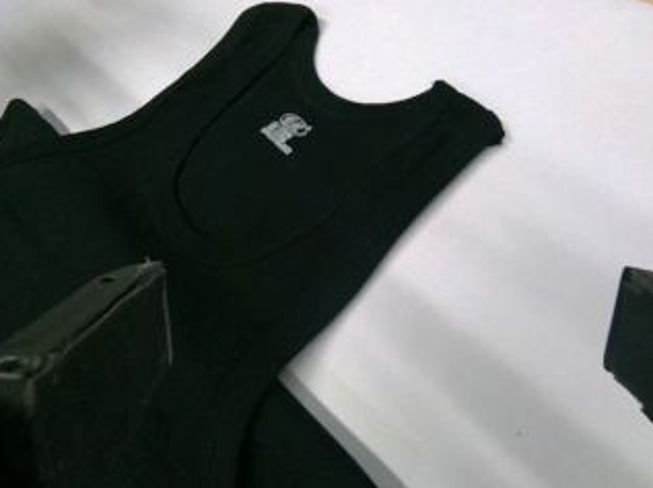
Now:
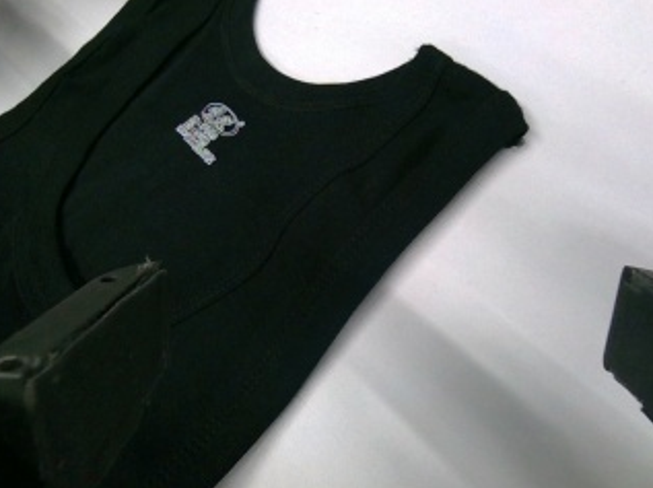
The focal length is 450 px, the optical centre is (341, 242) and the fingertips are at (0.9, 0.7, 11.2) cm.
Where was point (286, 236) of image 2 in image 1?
[345, 200]
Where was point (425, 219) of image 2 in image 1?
[437, 189]
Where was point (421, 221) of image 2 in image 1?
[435, 190]
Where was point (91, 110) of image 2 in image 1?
[195, 116]
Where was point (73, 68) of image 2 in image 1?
[179, 87]
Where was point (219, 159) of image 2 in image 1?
[294, 151]
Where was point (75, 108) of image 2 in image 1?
[182, 114]
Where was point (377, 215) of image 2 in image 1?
[406, 187]
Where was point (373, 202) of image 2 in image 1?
[404, 179]
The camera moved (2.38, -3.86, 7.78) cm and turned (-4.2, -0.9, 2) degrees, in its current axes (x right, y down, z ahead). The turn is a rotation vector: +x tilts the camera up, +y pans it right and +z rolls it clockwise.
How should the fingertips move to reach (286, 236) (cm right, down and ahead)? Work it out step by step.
Same point in image 1: (345, 200)
Lens distortion: small
With the camera's turn undone = (345, 200) rotated by (4.2, 0.9, -2) degrees = (350, 166)
Parallax in y = 166 − 236 = -70 px
Pixels from centre = 166 − 242 = -76 px
Depth = (focal length × move down − pixels from centre × move ahead) ÷ parallax = (450 × (-3.86) − (-76) × 7.78) ÷ (-70) = (-1737 − (-591.28)) ÷ (-70) = -1145.72 ÷ (-70) = 16.4 cm
Right of the camera = (x − centre x) × depth ÷ focal length = (286 − 341) × 16.4 ÷ 450 = -2.0 cm
Down from the camera = (y − centre y) × depth ÷ focal length = (236 − 242) × 16.4 ÷ 450 = -0.2 cm
From the fingertips = (right, down, depth) − fingertips = (-2.0, -0.2, 16.4) − (0.9, 0.7, 11.2) = (-2.9, -0.9, 5.2) cm
Between the fingers? no
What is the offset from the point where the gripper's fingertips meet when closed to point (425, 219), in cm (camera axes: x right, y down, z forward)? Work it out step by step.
Same point in image 1: (437, 189)
Lens distortion: small
With the camera's turn undone = (437, 189) rotated by (4.2, 0.9, -2) degrees = (443, 151)
Parallax in y = 151 − 219 = -68 px
Pixels from centre = 151 − 242 = -91 px
Depth = (focal length × move down − pixels from centre × move ahead) ÷ parallax = (450 × (-3.86) − (-91) × 7.78) ÷ (-68) = (-1737 − (-707.98)) ÷ (-68) = -1029.02 ÷ (-68) = 15.1 cm
Right of the camera = (x − centre x) × depth ÷ focal length = (425 − 341) × 15.1 ÷ 450 = 2.8 cm
Down from the camera = (y − centre y) × depth ÷ focal length = (219 − 242) × 15.1 ÷ 450 = -0.8 cm
From the fingertips = (right, down, depth) − fingertips = (2.8, -0.8, 15.1) − (0.9, 0.7, 11.2) = (1.9, -1.5, 3.9) cm
Between the fingers? no
